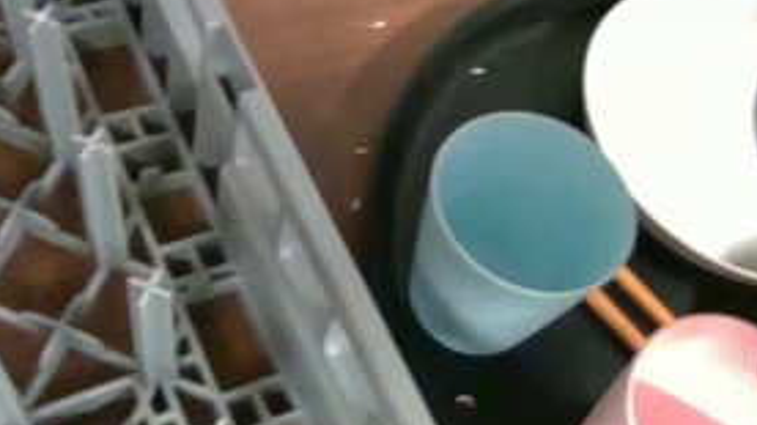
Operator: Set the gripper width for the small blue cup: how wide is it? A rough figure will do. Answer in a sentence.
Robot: Side to side, the width of the small blue cup is about 9 centimetres.
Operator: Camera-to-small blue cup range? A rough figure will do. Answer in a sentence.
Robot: The range from the camera to the small blue cup is 37 centimetres.
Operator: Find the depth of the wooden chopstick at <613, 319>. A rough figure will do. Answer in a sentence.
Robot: The distance from the camera to the wooden chopstick at <613, 319> is 40 centimetres.
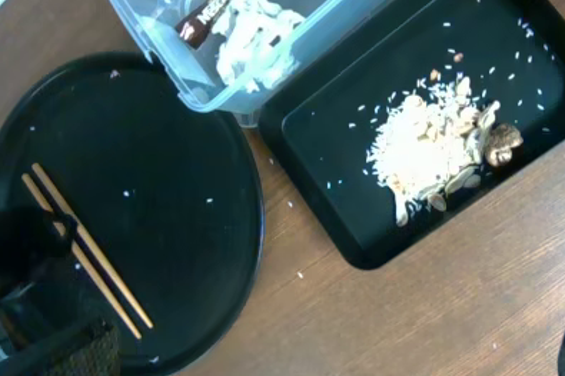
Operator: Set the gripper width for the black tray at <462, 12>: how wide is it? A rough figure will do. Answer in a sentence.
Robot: Side to side, the width of the black tray at <462, 12> is about 20 centimetres.
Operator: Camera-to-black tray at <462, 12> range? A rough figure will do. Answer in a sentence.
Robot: The range from the camera to the black tray at <462, 12> is 44 centimetres.
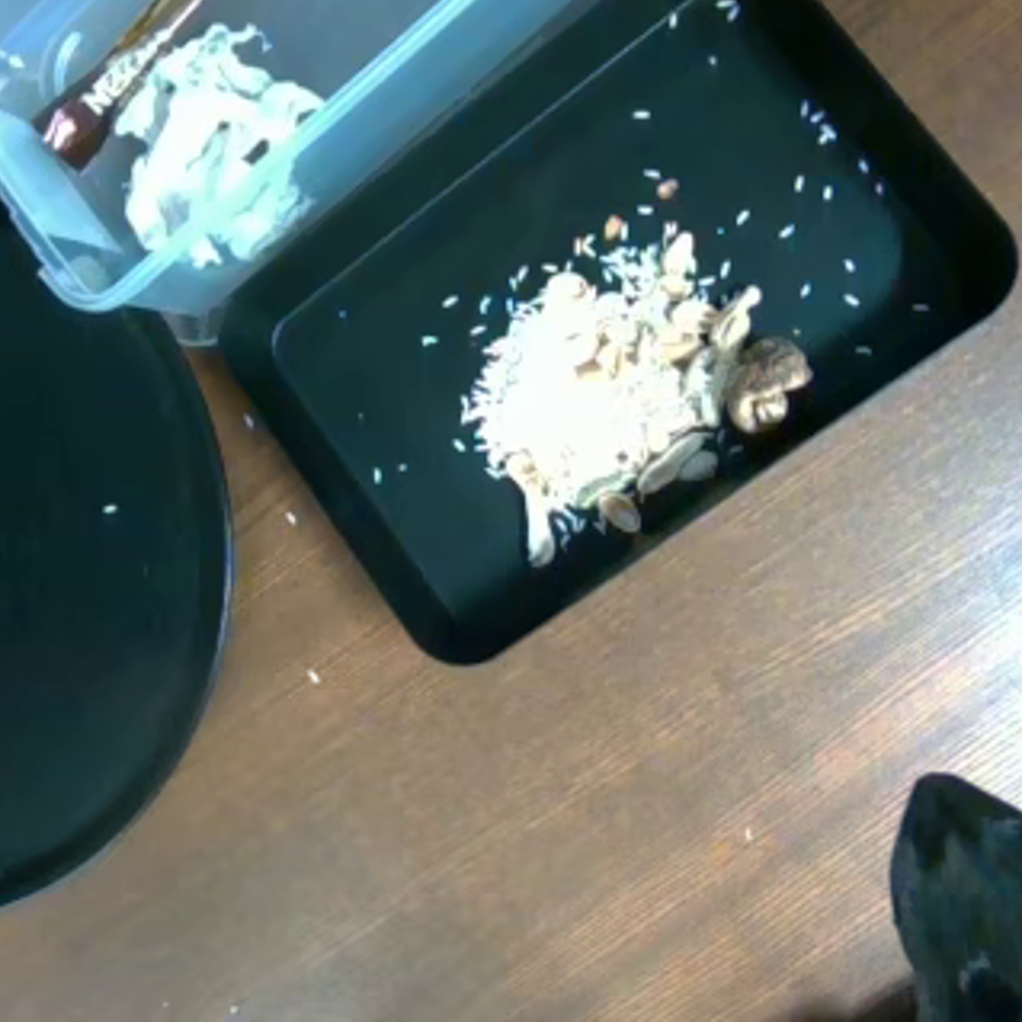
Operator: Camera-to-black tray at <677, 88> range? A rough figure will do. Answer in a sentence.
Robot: The range from the camera to the black tray at <677, 88> is 44 centimetres.
